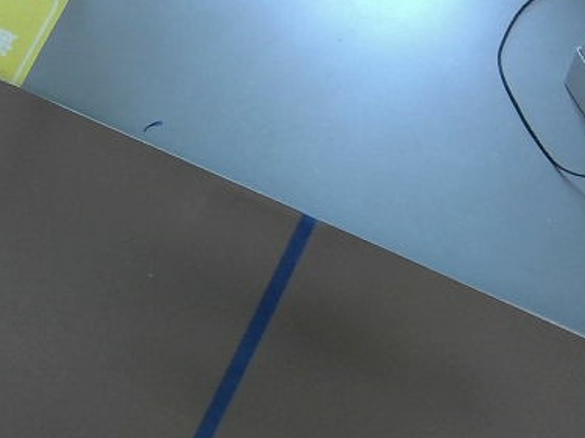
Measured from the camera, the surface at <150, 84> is one hundred forty-four centimetres away.
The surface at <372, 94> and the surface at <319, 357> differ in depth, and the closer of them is the surface at <319, 357>.
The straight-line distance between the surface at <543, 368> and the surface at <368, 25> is one hundred ten centimetres.
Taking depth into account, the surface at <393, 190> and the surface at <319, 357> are ninety-one centimetres apart.
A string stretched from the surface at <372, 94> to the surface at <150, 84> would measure forty-four centimetres.
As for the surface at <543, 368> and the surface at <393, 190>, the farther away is the surface at <393, 190>.
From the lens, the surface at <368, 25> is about one hundred thirty-nine centimetres away.
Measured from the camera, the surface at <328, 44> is one hundred forty centimetres away.
